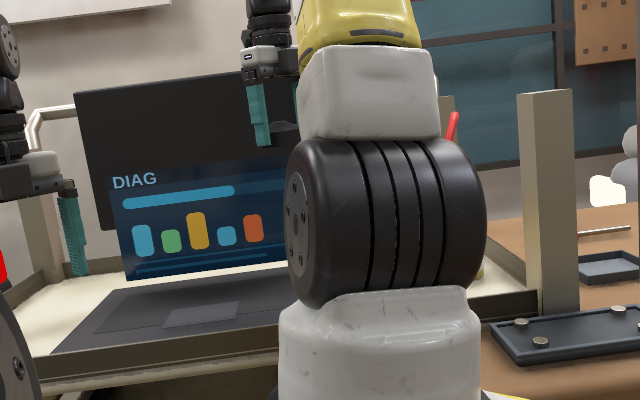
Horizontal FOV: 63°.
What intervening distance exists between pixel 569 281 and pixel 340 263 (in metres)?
0.564

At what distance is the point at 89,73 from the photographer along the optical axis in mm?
3258

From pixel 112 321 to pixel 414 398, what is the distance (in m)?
0.736

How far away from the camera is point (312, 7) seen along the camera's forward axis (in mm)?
386

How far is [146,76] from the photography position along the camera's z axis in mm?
3276

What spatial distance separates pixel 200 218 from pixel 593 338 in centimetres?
72.1

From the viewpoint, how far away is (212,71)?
10.787 feet

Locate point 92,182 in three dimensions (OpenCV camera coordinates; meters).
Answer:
(-0.451, -0.035, 1.040)

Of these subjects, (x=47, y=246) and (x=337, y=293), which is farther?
(x=47, y=246)

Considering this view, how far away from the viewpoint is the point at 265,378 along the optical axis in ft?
3.356

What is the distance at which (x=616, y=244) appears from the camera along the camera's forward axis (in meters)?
1.088

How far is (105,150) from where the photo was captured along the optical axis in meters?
1.029

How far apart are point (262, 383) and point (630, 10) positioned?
10.875ft

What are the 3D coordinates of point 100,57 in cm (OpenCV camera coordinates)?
(-135.6, -88.0, 324.4)

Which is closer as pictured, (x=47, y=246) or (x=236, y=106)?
(x=236, y=106)

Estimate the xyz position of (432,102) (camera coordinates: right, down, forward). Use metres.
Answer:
(0.079, -0.068, 0.368)

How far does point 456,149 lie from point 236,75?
729 millimetres

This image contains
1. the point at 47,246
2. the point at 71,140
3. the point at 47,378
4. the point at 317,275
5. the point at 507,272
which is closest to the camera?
the point at 317,275

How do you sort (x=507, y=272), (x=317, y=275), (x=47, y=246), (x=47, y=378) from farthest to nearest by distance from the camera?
(x=47, y=246), (x=507, y=272), (x=47, y=378), (x=317, y=275)

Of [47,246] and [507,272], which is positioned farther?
[47,246]

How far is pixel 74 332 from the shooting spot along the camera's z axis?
2.927 feet

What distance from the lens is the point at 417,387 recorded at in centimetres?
32.1

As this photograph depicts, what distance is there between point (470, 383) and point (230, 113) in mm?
791
